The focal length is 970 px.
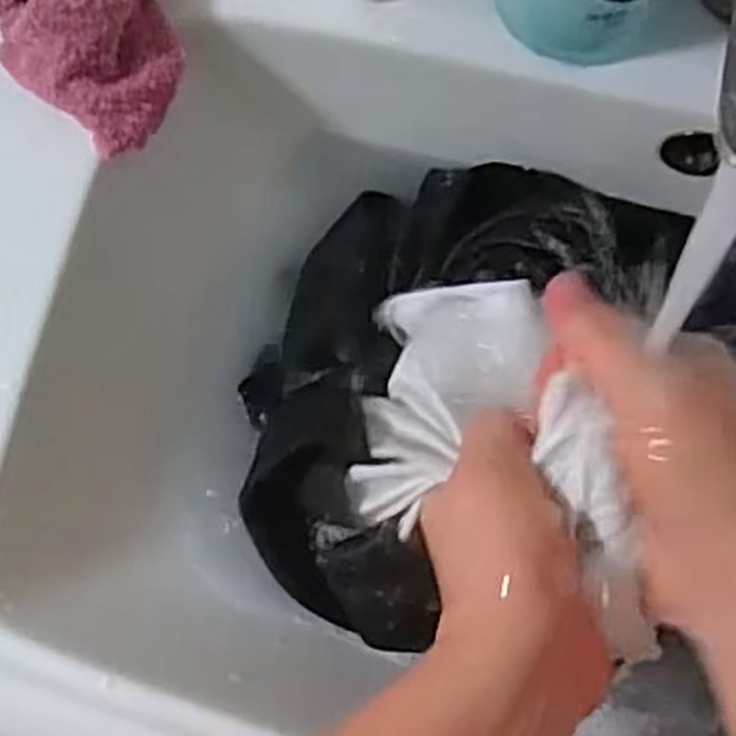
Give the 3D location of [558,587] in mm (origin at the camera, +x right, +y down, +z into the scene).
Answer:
(62, 73, 321)

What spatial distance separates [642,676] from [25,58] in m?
0.379

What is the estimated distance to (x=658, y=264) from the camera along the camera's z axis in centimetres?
48.5

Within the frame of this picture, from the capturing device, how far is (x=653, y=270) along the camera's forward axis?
1.592ft

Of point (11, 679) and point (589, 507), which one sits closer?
point (589, 507)

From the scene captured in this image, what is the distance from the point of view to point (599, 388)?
0.341 metres

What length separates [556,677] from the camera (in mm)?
317

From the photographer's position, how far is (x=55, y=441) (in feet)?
1.369

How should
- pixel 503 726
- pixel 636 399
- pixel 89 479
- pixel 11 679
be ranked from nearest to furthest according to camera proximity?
1. pixel 503 726
2. pixel 636 399
3. pixel 11 679
4. pixel 89 479

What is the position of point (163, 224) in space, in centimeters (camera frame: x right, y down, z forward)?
(-9.4, -6.5, 44.2)

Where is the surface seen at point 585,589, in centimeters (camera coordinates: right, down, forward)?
(7.4, 7.7, 33.9)

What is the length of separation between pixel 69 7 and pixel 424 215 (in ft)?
0.572

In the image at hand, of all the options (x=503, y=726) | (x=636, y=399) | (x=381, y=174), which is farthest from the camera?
(x=381, y=174)

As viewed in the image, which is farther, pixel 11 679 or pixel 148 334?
pixel 148 334

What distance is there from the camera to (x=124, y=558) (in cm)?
43.3

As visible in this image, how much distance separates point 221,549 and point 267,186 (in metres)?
0.176

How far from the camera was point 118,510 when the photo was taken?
1.423 ft

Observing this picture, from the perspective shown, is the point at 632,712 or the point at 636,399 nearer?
the point at 636,399

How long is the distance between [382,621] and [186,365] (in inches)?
5.92

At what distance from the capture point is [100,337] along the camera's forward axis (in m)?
0.429

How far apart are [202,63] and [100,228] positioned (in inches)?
3.39

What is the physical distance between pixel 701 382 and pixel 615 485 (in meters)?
0.043

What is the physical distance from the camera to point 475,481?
341mm
